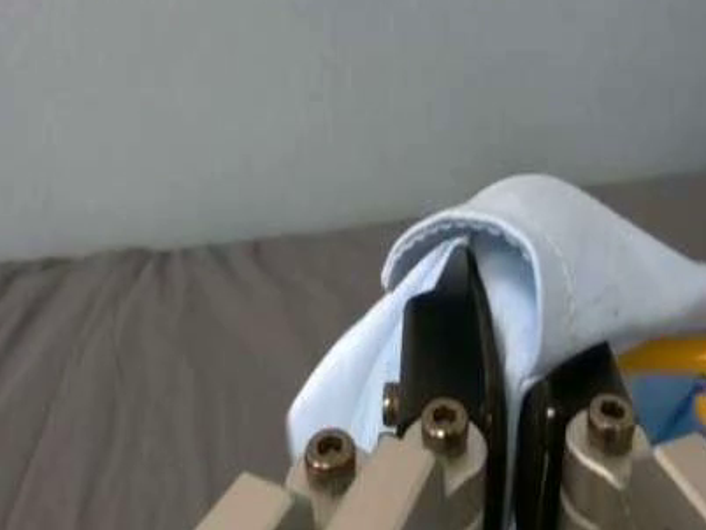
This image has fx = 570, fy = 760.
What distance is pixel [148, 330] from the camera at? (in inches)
25.9 in.
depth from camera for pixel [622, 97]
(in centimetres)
56.6 cm.
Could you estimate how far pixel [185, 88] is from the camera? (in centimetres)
62.8 cm.
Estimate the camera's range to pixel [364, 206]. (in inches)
27.0 in.
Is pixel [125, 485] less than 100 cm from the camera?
Yes.
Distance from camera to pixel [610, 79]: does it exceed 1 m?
No.
